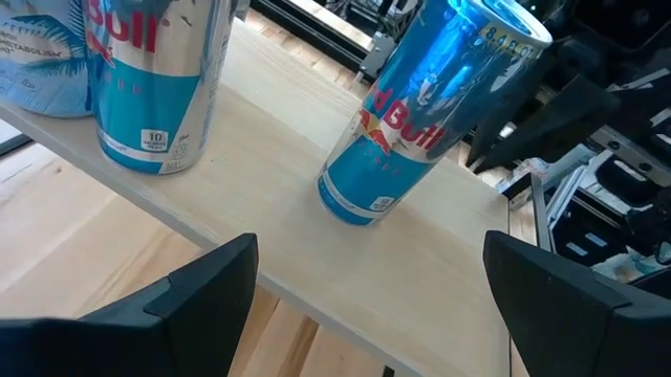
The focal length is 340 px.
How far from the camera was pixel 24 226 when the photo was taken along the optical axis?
26.8 centimetres

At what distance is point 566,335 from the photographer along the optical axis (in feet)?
0.234

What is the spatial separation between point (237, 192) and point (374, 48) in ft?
1.900

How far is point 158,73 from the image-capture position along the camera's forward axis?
0.132 metres

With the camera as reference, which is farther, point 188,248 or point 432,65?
point 188,248

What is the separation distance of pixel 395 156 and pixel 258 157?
93 mm

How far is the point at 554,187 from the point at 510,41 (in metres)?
0.600

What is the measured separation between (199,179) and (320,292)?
0.091 meters

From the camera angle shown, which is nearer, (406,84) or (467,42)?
(467,42)

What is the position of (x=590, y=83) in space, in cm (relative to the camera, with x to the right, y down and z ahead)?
(14.0, -6.0, 18.6)

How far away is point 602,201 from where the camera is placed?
28.79 inches

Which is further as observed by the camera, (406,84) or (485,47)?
(406,84)

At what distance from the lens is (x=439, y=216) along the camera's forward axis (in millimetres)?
260

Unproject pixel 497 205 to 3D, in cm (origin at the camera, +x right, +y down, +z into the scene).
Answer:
(14.3, 1.3, 30.3)

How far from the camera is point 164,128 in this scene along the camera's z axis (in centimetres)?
15.3

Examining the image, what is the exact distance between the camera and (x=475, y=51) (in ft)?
0.419

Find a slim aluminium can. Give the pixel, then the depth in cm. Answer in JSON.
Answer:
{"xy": [418, 115], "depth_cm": 15.2}

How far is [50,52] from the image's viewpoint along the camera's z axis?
146 millimetres
